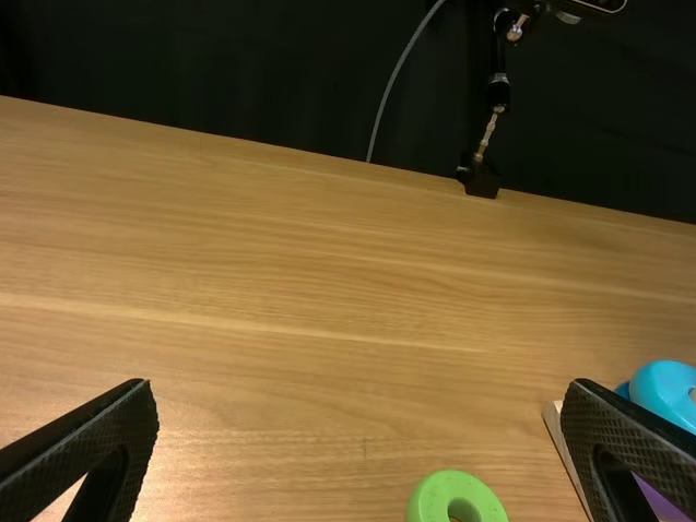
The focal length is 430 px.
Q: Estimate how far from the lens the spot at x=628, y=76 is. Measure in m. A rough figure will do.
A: 0.65 m
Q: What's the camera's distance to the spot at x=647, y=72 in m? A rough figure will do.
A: 0.65 m
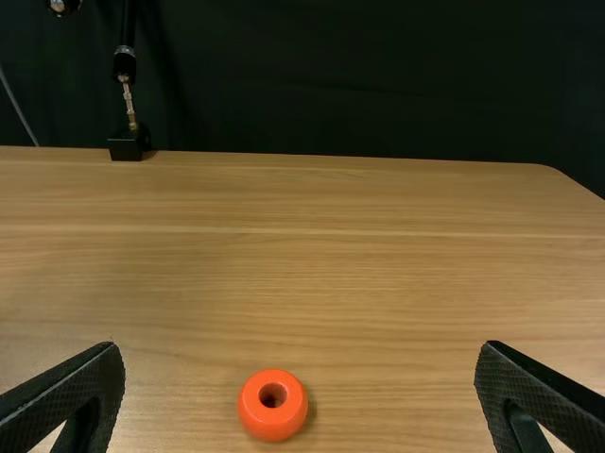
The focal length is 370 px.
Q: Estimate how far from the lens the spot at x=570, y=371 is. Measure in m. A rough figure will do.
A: 0.27 m
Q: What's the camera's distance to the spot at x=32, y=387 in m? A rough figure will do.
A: 0.07 m
